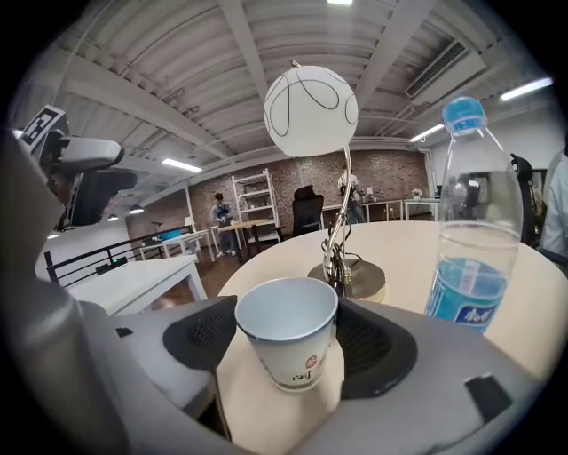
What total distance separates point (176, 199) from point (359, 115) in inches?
255.54

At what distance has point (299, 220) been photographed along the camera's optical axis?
5.941 feet

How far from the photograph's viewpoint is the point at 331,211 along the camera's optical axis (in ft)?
13.36

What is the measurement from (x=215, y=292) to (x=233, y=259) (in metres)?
1.28

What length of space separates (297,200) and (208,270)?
2.24m

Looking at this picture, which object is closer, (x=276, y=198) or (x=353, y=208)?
(x=353, y=208)

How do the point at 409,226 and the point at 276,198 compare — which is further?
the point at 276,198

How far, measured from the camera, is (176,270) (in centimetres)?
50.9

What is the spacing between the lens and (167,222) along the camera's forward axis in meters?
4.60

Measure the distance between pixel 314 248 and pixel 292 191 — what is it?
3.82m

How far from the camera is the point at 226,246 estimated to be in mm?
3387

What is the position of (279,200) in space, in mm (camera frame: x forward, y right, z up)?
(4189, -190, 962)

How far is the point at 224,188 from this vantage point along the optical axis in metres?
4.24

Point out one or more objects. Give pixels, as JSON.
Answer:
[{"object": "white paper cup", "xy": [289, 333]}]

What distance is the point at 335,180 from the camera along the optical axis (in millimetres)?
3952

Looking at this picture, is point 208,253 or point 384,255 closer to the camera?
point 384,255

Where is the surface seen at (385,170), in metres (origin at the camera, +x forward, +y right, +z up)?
(3.747, 3.447, 2.078)

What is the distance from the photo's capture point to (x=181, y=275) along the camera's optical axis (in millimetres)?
534
